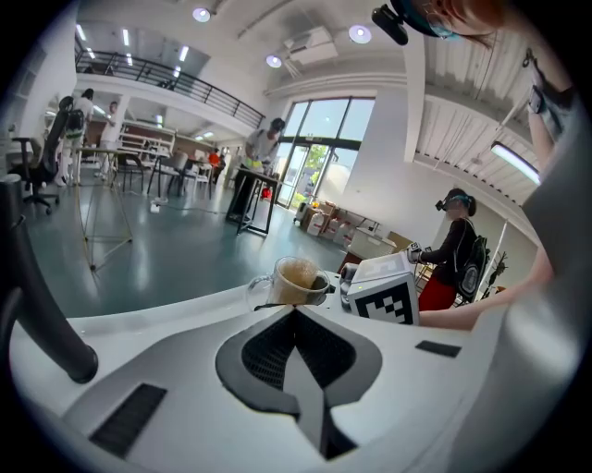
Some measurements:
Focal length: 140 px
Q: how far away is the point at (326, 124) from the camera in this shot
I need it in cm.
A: Around 387.4 cm.
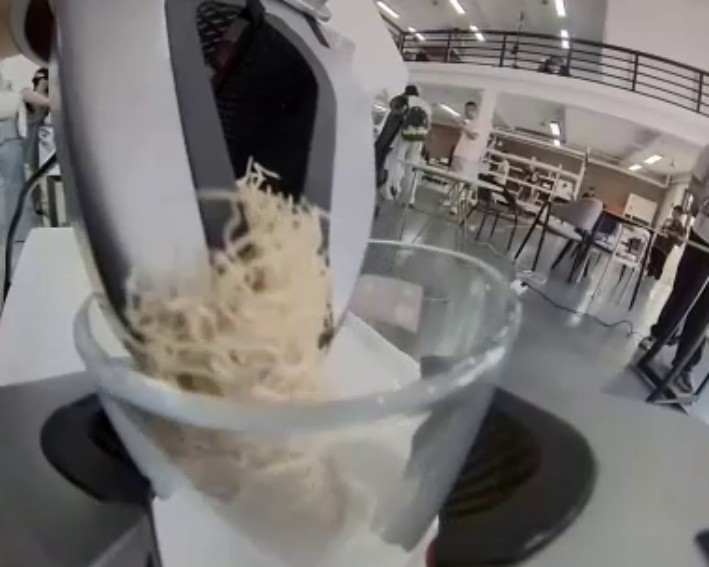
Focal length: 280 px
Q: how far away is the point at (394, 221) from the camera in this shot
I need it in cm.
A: Around 276.8 cm.
